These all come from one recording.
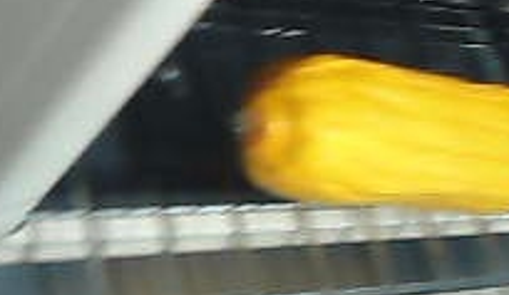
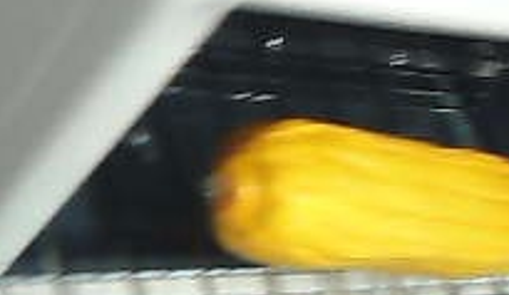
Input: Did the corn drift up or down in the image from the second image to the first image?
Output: up
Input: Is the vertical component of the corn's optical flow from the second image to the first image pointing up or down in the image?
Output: up
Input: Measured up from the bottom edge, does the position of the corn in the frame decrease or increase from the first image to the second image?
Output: decrease
